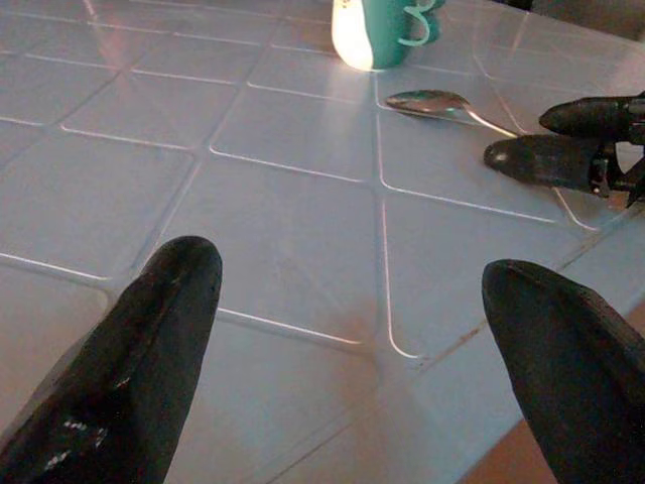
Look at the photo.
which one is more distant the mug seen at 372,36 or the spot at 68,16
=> the spot at 68,16
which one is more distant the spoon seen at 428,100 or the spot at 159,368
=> the spoon seen at 428,100
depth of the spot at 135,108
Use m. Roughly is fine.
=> 0.29 m
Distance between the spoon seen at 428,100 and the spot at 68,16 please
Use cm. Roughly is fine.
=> 42 cm
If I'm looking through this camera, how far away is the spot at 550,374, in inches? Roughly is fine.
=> 3 in
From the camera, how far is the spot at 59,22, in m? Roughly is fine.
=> 0.43 m
